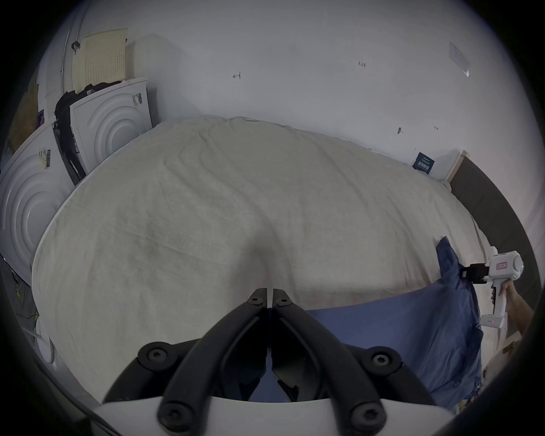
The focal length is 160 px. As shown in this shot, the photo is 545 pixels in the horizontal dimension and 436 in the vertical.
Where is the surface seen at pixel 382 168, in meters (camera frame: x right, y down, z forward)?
(0.465, -0.213, 0.565)

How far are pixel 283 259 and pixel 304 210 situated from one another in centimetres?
11.9

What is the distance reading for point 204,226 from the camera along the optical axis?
0.851ft

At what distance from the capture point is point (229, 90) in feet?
2.323

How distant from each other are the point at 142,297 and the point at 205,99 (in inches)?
41.17

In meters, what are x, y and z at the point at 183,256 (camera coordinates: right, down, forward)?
(-0.136, 0.058, 0.219)

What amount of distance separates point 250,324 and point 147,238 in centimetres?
26.3

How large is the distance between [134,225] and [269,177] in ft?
1.033

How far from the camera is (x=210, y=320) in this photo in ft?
0.555

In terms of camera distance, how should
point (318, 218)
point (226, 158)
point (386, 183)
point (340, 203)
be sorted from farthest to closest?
1. point (386, 183)
2. point (226, 158)
3. point (340, 203)
4. point (318, 218)

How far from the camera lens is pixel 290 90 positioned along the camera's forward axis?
2.208ft

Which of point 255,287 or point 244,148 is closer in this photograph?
point 255,287

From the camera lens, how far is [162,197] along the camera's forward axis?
0.955 ft

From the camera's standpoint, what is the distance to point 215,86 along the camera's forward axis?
0.689m

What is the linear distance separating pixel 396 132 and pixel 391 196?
626 millimetres

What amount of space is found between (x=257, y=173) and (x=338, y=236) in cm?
23.6

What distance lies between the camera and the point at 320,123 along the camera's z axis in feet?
2.548

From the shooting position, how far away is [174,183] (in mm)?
323

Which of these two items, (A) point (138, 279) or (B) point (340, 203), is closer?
(A) point (138, 279)

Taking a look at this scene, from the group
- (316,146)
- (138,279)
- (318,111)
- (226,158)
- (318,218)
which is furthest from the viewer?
(318,111)

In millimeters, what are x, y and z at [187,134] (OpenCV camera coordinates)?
(-344, -339, 537)

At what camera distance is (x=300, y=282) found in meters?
0.217

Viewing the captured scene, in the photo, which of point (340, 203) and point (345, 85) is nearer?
point (340, 203)
